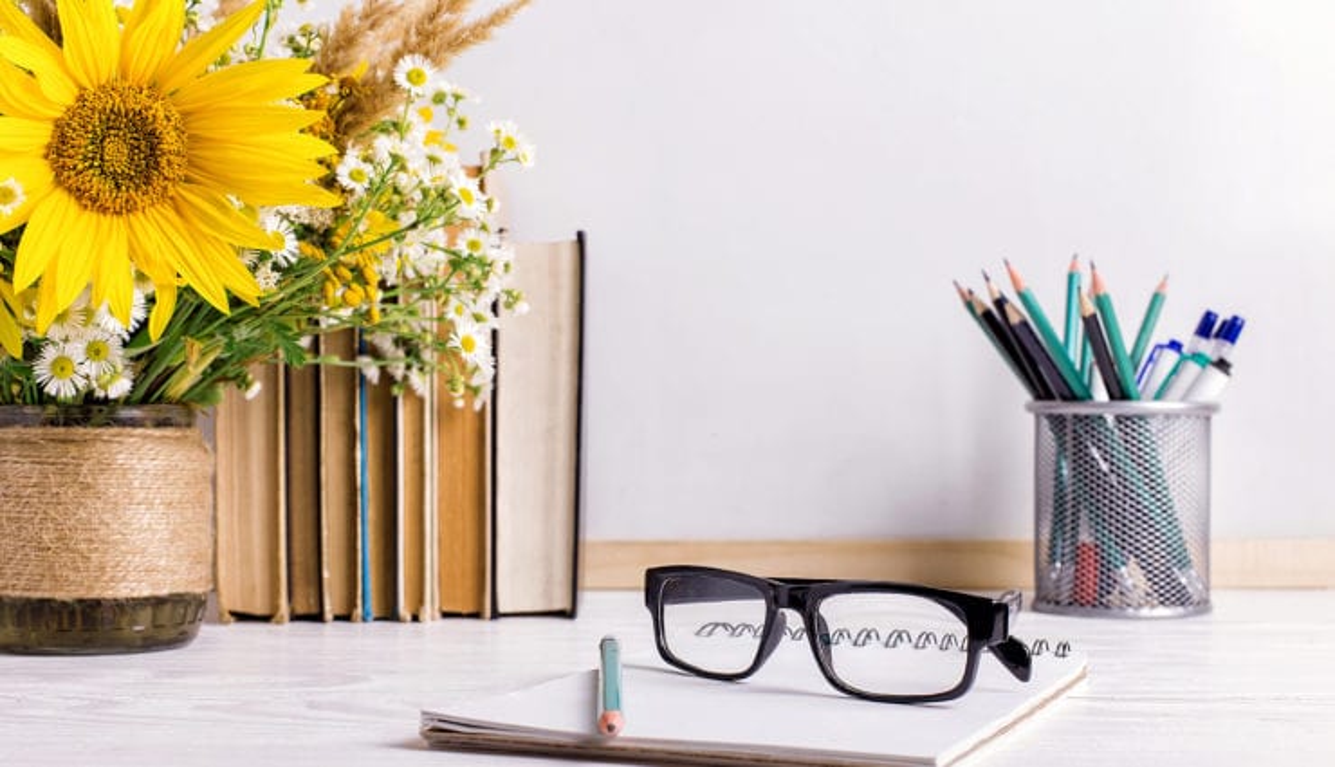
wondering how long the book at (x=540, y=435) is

17.5 cm

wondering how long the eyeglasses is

14.4 cm

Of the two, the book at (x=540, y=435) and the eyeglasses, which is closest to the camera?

the eyeglasses

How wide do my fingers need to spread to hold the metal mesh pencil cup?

8.2 cm

